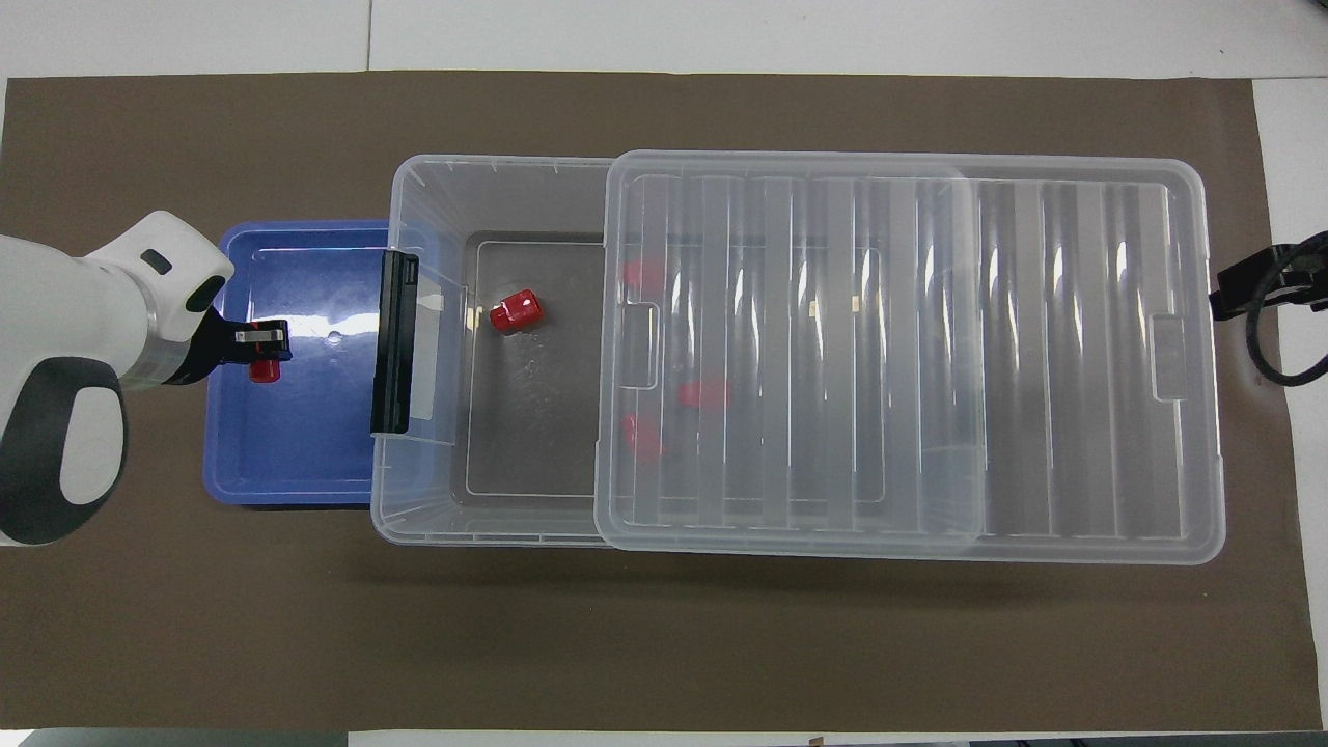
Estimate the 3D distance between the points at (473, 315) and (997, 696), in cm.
75.7
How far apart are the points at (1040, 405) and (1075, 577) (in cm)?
28.9
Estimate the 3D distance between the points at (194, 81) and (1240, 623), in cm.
143.2
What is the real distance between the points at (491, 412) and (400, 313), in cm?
19.1
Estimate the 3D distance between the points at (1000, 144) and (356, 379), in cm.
84.0
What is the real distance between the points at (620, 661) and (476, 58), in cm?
76.2
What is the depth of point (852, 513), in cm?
66.4
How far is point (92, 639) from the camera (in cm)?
81.9
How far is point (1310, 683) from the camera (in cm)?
81.2
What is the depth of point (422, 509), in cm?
81.9
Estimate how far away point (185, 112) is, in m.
0.892
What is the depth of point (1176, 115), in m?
0.888
